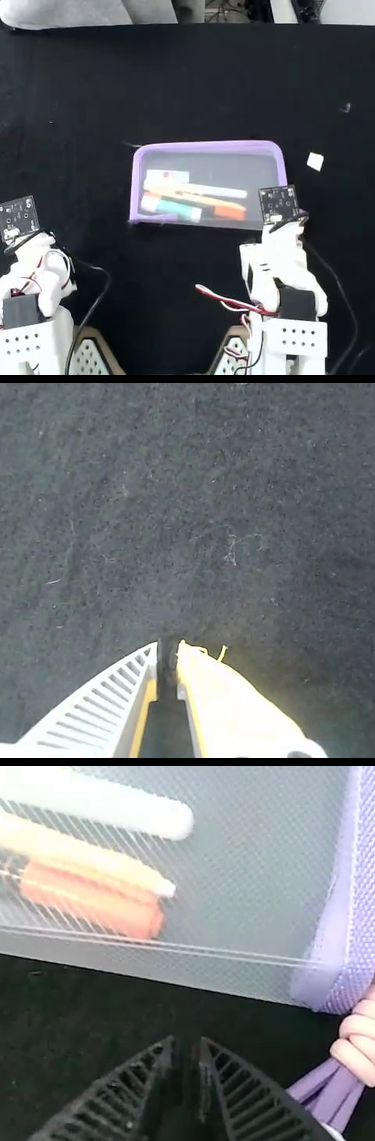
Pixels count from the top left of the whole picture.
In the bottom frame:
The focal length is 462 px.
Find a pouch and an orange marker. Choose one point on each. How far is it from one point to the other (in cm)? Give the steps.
Pouch: at (228, 863), depth: about 16.3 cm
Orange marker: at (90, 893), depth: about 15.7 cm
Gap across the image: about 4.8 cm
Depth gap = 16.3 - 15.7 = 0.6 cm
Distance = sqrt(gap across the image^2 + depth gap^2) = sqrt(4.8^2 + 0.6^2) = 4.8 cm
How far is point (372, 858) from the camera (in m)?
0.156
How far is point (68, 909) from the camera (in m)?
0.157
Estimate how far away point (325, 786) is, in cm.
16.7
